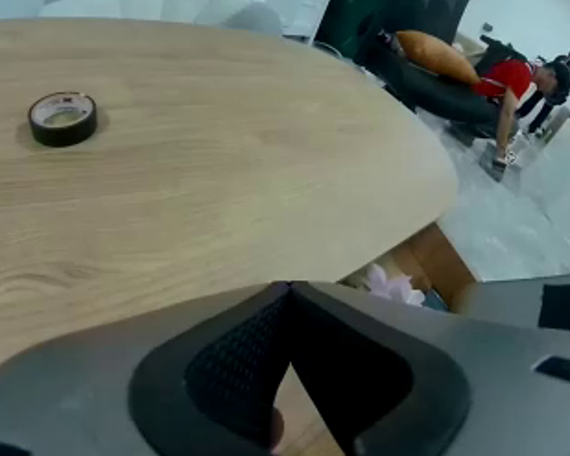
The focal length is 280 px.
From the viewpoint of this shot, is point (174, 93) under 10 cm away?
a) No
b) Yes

a

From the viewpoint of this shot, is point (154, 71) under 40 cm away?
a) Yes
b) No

a

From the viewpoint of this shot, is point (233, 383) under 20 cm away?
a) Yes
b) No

a

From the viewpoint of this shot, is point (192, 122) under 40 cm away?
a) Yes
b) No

a

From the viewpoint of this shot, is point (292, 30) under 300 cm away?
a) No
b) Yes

b

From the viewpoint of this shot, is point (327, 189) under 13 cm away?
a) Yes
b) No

b

